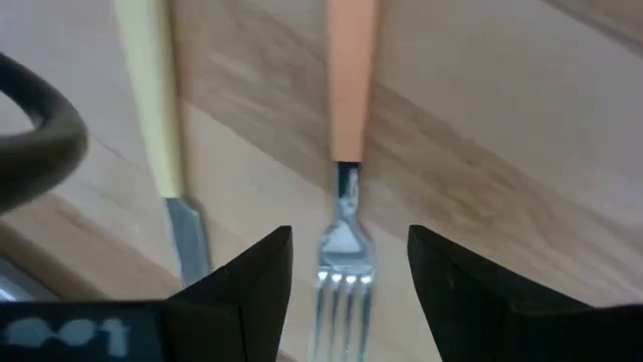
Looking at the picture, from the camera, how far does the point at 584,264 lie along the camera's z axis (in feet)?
0.372

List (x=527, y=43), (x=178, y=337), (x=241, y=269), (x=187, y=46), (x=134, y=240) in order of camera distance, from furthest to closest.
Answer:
(x=134, y=240) → (x=187, y=46) → (x=527, y=43) → (x=241, y=269) → (x=178, y=337)

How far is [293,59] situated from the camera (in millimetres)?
118

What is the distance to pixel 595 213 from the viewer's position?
0.352 ft

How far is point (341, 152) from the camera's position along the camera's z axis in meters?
0.121

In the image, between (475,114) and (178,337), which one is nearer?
(178,337)

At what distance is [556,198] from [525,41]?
52mm

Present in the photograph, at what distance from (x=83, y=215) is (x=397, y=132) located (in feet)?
0.549

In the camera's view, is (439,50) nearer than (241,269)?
No

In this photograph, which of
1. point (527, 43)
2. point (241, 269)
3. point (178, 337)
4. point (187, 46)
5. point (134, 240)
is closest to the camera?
point (178, 337)

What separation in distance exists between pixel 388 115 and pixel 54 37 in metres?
0.149

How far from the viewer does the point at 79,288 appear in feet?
0.626

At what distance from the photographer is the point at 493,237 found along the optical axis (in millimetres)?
119

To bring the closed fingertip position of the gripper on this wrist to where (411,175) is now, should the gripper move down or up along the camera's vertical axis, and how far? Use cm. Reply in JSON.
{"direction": "up", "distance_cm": 2.2}

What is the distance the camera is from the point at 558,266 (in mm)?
116

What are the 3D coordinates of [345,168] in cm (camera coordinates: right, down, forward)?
(0.8, -0.6, 12.3)

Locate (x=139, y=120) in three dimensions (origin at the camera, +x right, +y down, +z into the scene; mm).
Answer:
(-82, -28, 143)

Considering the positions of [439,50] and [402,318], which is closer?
[439,50]

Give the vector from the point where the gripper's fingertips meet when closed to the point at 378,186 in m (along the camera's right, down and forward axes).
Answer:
(0.011, -0.018, 0.014)

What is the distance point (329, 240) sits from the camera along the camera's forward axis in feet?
0.448

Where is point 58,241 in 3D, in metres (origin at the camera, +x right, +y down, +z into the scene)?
(-0.151, 0.033, 0.183)

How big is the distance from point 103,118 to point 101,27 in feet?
0.126

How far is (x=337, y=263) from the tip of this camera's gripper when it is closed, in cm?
3.3

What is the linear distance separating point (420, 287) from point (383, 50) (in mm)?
77

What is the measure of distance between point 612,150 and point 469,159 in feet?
0.136

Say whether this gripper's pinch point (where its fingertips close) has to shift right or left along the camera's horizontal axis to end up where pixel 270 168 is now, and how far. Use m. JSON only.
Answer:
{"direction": "left", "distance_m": 0.032}

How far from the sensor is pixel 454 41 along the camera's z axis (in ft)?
0.337
